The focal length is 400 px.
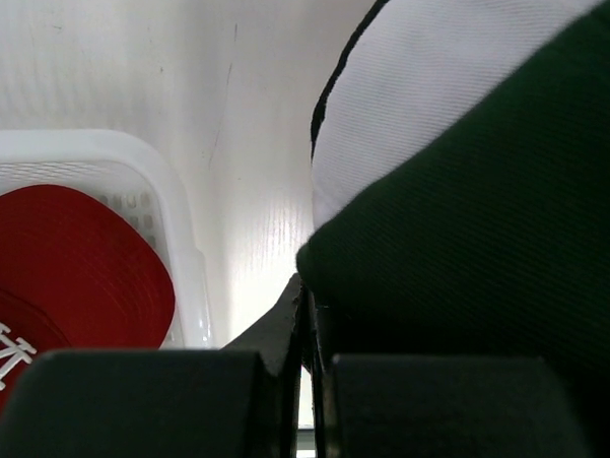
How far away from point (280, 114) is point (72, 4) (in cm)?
14.7

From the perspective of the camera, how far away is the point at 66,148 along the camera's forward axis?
0.584 ft

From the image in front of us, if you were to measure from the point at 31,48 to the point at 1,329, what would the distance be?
0.582 feet

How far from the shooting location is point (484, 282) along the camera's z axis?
7.9 cm

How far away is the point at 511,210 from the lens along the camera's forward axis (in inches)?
3.08

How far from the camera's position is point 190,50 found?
0.264 meters

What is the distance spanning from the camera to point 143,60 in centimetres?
26.3

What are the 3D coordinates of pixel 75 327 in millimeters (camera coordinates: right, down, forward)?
(-142, 61, 241)

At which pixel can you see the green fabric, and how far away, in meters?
[488,241], 0.080 meters

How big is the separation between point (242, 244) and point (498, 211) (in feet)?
0.791

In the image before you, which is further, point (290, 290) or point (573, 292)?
point (290, 290)

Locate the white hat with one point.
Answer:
(438, 78)

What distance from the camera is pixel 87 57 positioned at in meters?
0.259

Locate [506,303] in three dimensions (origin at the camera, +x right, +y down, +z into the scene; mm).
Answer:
(39, 14, 76)

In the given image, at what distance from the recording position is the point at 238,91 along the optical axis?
275 millimetres

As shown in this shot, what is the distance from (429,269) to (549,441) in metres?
0.058

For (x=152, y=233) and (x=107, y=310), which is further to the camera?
(x=152, y=233)

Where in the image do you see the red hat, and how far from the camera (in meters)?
(63, 261), 0.245 meters

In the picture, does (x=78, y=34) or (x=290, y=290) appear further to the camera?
(x=78, y=34)

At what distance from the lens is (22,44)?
0.832 feet
